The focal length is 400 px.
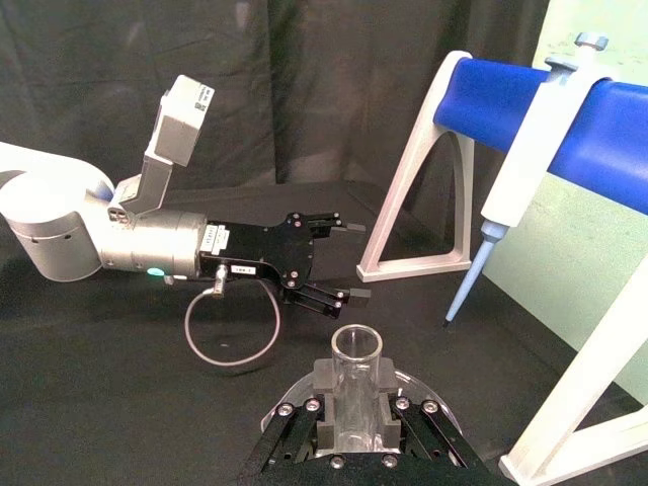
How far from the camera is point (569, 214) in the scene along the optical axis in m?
0.732

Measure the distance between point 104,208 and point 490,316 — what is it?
0.419m

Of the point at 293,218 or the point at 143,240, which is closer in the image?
the point at 143,240

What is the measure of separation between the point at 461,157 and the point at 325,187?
14.06 inches

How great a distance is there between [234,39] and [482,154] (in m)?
0.517

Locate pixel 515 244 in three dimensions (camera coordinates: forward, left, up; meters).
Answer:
(0.868, -0.421, -0.002)

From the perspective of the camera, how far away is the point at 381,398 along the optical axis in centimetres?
14.2

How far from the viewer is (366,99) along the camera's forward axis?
753 millimetres

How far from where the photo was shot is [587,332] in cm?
72.8

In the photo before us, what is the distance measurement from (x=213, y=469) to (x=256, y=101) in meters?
0.580

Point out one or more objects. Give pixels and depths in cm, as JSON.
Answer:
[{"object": "test tube", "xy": [356, 368], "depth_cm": 13.8}]

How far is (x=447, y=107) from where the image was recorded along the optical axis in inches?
16.44

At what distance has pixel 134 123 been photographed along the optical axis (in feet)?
2.161

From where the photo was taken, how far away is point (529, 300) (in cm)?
85.5

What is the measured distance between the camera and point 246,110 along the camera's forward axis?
698 mm

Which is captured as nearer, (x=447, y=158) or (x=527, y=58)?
(x=527, y=58)

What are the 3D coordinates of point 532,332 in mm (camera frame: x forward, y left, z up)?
(448, -236, -101)

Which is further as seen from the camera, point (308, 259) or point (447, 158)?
point (447, 158)
